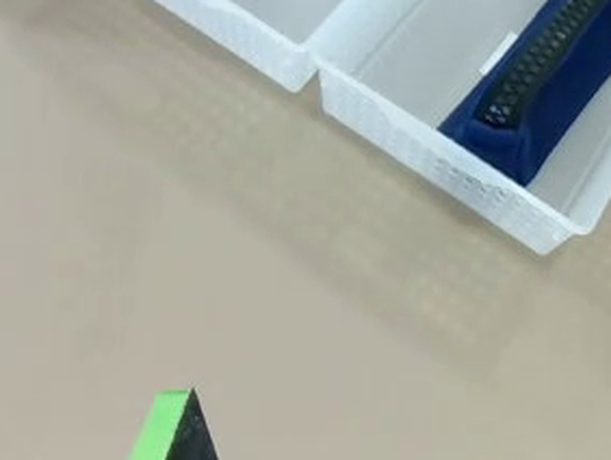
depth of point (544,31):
505 mm.
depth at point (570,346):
511 mm.
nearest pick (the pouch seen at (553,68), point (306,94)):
The pouch seen at (553,68).
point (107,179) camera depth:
541 mm.
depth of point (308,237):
532 mm.
